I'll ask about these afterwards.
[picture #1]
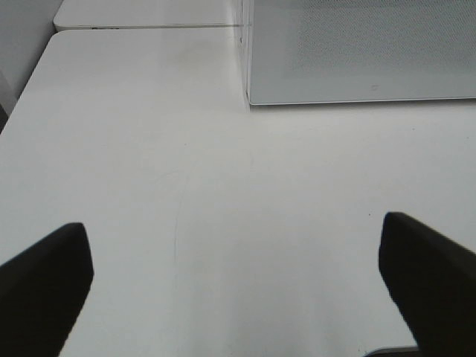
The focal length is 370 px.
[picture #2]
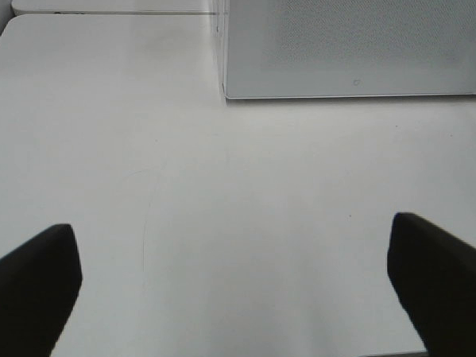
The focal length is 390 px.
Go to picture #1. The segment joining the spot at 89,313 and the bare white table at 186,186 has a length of 17cm.
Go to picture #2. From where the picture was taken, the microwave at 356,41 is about 47cm away.
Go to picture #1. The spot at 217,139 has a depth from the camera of 50cm.
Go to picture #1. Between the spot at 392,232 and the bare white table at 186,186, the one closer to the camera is the spot at 392,232.
